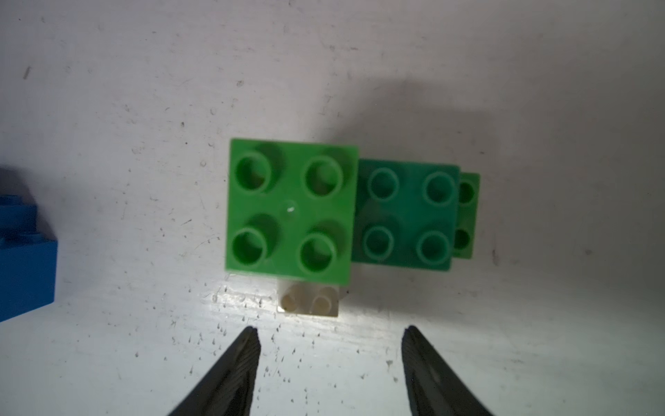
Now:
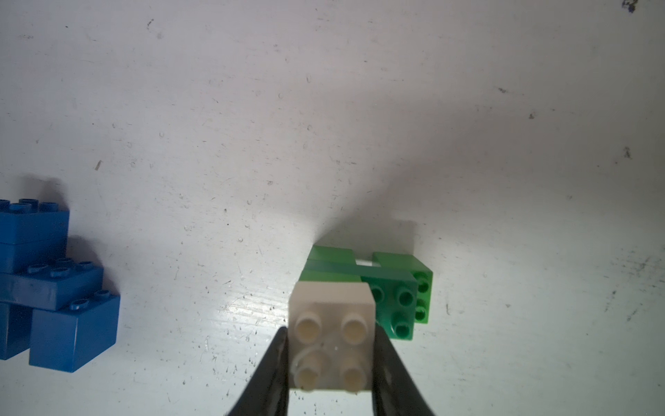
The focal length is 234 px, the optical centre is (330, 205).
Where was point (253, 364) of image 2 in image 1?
[222, 333]
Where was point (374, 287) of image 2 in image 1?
[382, 170]
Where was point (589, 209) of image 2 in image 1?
out of view
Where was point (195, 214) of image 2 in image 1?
[145, 131]
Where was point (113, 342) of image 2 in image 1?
[51, 300]
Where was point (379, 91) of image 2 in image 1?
out of view
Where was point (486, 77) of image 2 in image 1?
out of view
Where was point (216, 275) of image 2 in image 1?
[173, 212]
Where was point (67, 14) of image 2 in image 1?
out of view
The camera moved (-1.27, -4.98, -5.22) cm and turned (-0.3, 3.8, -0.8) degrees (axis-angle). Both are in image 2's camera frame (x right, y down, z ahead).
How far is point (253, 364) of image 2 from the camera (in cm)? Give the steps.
Match in image 1: (222, 333)
Lens distortion: small, but non-square pixels can throw off triangulation
Depth by eye ≈ 19.0 cm
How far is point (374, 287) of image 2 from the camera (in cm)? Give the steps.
Match in image 1: (382, 170)
Lens distortion: small
Corrected for the turn = (382, 170) rotated by (0.3, -3.8, 0.8) degrees = (366, 170)
Disparity in y = 170 − 287 = -117 px
Pixels from centre = 170 − 205 = -35 px
Depth = (focal length × move down − pixels from centre × move ahead) / disparity = (234 × (-4.98) − (-35) × (-5.22)) / (-117) = (-1165.32 − 182.7) / (-117) = -1348.02 / (-117) = 11.5 cm
